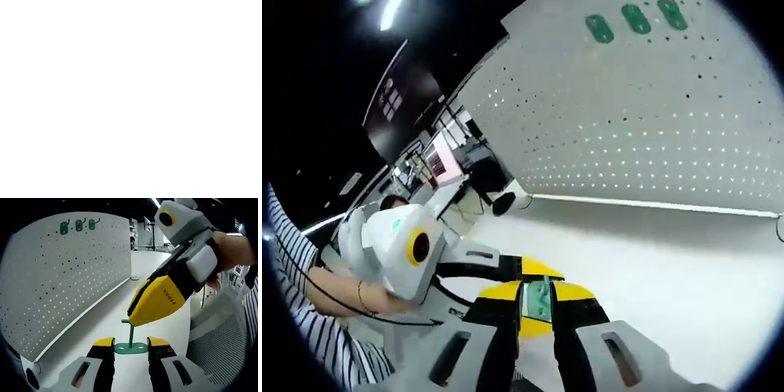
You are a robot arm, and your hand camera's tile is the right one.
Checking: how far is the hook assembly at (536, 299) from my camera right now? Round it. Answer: Depth: 14 cm.
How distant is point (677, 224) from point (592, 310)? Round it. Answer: Around 27 cm, point to point.
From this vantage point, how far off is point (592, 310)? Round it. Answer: Approximately 7 cm.
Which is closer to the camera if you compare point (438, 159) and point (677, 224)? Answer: Looks like point (677, 224).
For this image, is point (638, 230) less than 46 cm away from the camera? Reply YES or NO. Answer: YES
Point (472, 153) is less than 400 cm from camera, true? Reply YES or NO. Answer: YES
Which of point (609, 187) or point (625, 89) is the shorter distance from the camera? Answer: Looks like point (625, 89).
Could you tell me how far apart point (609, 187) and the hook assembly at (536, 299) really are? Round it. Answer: The distance is about 26 cm.
